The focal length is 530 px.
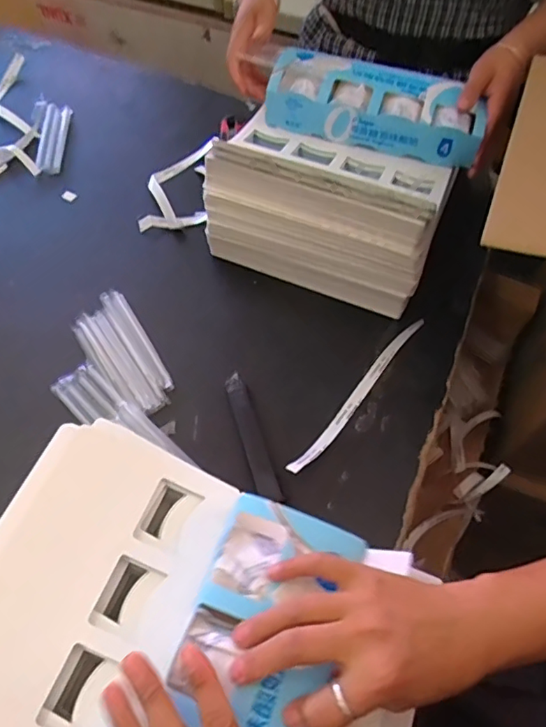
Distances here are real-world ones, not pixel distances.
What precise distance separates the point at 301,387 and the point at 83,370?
0.823 feet

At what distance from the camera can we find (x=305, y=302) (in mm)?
684

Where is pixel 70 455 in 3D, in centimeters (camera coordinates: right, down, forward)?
(-16.1, 7.3, 42.5)

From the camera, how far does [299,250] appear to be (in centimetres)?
64.0

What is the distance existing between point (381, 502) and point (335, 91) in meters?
0.503

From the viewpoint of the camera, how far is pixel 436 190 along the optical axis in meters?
0.648

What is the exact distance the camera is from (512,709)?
1.407ft

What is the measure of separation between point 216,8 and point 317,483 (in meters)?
0.980

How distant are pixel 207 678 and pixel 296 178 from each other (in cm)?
48.4

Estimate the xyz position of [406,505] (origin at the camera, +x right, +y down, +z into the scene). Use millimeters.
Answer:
(137, 145, 548)

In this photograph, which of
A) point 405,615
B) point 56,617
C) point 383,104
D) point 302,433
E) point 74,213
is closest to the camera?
point 405,615

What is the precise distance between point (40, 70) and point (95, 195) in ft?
1.011

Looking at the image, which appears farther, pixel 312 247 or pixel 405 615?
pixel 312 247

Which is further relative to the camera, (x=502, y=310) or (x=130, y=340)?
(x=502, y=310)

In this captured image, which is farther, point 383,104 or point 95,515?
point 383,104

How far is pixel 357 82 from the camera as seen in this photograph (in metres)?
0.658

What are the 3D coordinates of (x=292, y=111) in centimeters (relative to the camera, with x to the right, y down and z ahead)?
(2.5, -31.4, 66.6)

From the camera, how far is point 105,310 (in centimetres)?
64.4

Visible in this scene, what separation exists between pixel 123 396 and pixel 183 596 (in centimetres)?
25.4

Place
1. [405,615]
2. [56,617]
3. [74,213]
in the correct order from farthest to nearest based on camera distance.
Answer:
[74,213], [56,617], [405,615]

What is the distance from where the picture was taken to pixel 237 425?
57.9 centimetres

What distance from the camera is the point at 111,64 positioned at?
0.923 metres

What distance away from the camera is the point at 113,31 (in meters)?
1.179
